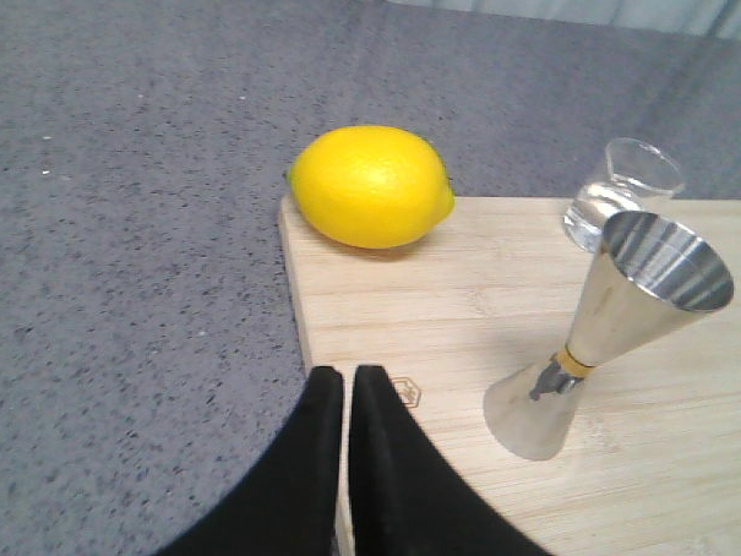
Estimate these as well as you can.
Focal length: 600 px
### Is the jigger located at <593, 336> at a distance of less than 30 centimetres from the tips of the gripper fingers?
Yes

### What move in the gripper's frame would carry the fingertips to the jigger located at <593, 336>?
Right 9.2 centimetres, down 4.1 centimetres and forward 9.9 centimetres

